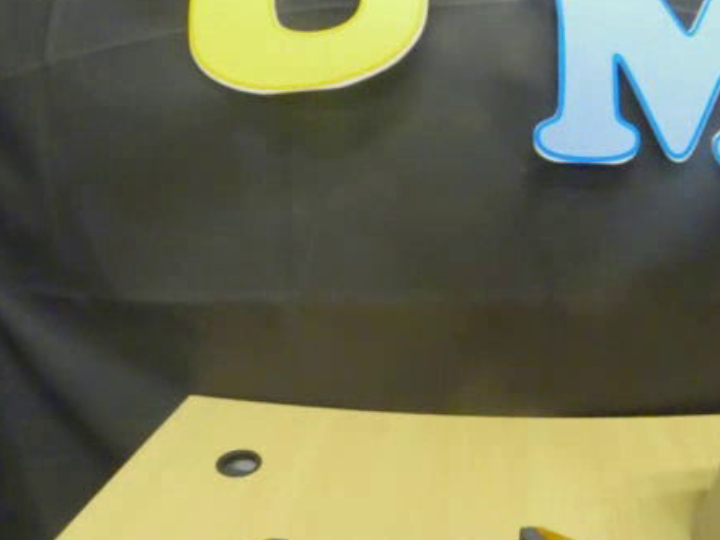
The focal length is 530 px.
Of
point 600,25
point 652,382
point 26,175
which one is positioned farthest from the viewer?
point 26,175

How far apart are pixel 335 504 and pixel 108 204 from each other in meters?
0.572

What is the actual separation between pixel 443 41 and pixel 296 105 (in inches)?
7.75

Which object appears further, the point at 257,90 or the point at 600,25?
the point at 257,90

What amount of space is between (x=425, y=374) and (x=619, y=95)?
467 millimetres

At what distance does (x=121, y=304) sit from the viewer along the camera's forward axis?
2.514ft

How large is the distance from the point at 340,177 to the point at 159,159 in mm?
264

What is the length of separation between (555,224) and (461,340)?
20.4 cm

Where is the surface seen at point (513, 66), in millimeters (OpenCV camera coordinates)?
(168, -267, 534)

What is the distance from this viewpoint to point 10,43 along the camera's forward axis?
688 millimetres

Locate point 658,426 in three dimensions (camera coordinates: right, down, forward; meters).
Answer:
(0.427, 0.248, 0.628)

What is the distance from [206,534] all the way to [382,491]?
211mm

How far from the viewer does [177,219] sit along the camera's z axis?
699 millimetres

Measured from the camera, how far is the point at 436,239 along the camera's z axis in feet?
2.023

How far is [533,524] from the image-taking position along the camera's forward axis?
0.474 m

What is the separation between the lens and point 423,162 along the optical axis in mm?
595

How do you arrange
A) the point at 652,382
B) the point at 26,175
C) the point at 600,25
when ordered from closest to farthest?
the point at 600,25, the point at 652,382, the point at 26,175

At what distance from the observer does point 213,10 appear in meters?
0.596

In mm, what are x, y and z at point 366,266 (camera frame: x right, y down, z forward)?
(8, -5, 652)

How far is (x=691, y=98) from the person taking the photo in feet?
1.571

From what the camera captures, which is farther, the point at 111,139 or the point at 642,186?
the point at 111,139

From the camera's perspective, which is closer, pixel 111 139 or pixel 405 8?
pixel 405 8

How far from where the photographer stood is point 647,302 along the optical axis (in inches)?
22.26
